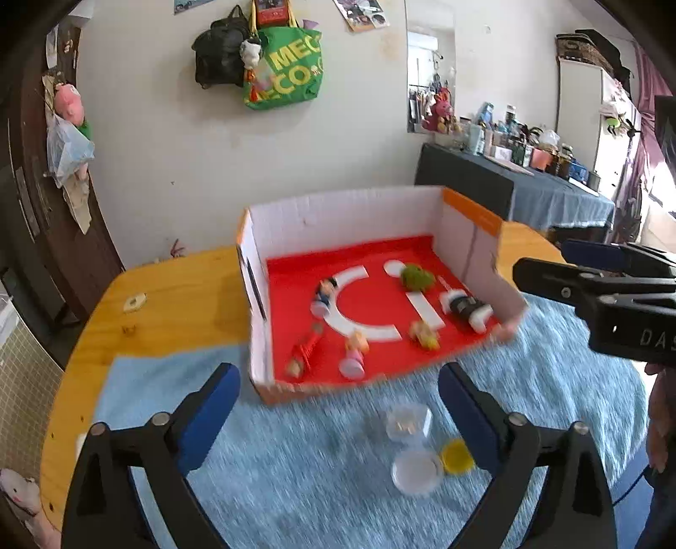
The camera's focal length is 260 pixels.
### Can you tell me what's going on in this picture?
A gripper's dark jaws reach over a wooden table with a blue towel, where an open box holds small toy figures and some little containers sit nearby, in a room with bags hanging on the wall.

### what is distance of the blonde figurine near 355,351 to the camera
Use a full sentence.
The blonde figurine near 355,351 lies at roughly 25.1 cm from the camera.

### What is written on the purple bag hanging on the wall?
The bag with writing is green, and it reads "MECO".

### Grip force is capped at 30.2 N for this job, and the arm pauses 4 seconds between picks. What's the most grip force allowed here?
30.2 N

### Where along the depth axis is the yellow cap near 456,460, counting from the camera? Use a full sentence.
The distance between the lens and the yellow cap near 456,460 is 16.2 cm.

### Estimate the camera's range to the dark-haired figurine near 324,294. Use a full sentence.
The dark-haired figurine near 324,294 sits 32.3 cm from the camera.

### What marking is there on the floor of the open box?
It has a curved white shape and white strips on a red background.

